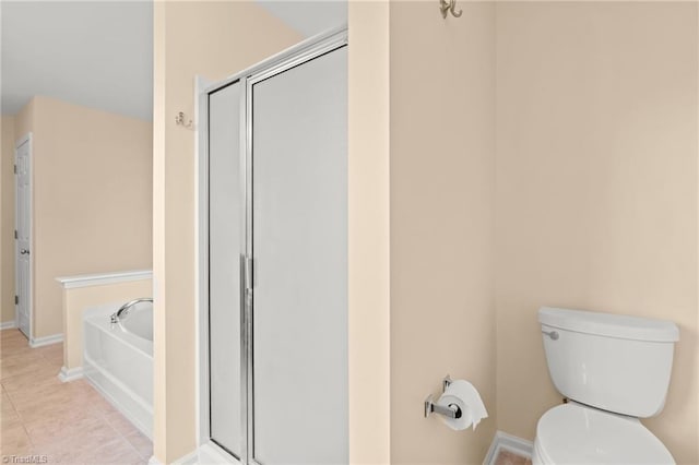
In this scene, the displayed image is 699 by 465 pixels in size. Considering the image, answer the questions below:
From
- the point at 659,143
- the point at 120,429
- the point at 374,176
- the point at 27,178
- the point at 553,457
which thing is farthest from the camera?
the point at 27,178

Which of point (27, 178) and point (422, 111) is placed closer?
point (422, 111)

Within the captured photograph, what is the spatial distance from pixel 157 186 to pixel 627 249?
2087 millimetres

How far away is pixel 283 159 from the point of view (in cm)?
146

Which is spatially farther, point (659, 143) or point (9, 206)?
point (9, 206)

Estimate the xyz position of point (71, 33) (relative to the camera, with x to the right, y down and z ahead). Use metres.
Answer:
(-1.90, -1.36, 2.50)

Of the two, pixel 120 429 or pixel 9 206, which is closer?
pixel 120 429

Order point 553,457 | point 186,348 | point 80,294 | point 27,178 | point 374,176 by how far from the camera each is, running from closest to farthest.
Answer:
1. point 374,176
2. point 553,457
3. point 186,348
4. point 80,294
5. point 27,178

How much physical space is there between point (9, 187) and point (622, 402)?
5865mm

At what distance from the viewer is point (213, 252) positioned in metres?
1.76

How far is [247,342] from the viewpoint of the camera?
1.58 m

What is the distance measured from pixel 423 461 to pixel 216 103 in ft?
5.54

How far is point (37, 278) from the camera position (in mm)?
3707

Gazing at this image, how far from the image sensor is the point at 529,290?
5.85 feet

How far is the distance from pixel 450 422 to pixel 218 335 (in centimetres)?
113

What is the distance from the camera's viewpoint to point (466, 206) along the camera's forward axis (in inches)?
56.4

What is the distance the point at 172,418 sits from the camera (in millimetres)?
1685

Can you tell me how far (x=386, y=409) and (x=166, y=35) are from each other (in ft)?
5.79

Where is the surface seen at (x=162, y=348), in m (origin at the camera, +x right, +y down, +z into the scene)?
(-0.86, 0.53, 1.68)

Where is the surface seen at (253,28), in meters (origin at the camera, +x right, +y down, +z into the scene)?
(-0.56, -1.19, 2.14)

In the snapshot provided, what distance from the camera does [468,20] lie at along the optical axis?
56.2 inches

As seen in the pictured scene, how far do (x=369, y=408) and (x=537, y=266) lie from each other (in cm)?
121

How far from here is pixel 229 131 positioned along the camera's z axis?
1.68 m
